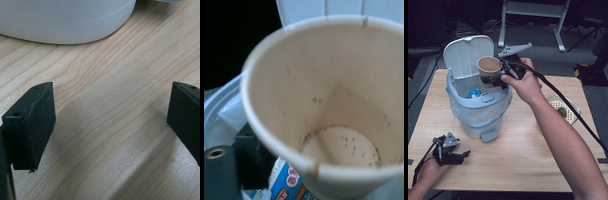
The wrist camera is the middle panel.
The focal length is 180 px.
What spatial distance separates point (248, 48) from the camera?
130.5cm

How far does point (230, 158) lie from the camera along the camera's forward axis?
0.065 metres

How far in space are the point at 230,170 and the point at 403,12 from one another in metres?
0.128

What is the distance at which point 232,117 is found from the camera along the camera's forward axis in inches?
7.08

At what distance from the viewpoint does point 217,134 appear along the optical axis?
0.170 metres

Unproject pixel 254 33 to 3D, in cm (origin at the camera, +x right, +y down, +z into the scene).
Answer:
(-32.6, -44.7, 124.0)

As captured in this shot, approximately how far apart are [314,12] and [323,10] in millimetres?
13

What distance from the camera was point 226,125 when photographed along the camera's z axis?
17.8 cm

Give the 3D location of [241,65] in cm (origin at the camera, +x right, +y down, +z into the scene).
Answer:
(-45.6, -25.7, 139.6)

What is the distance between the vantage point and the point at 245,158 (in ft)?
0.235

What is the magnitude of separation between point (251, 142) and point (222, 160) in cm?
1.1

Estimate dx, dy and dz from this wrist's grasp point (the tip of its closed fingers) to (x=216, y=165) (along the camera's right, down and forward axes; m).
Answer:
(-0.048, 0.015, -0.049)

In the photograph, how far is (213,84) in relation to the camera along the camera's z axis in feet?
4.830

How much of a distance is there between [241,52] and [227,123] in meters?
1.251

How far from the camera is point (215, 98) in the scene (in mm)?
168

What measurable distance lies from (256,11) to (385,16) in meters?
1.196

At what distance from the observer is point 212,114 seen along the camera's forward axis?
0.166 meters

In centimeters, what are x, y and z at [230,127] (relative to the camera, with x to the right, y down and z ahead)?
(-6.9, 2.7, 18.1)

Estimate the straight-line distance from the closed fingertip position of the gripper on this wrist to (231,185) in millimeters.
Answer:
72
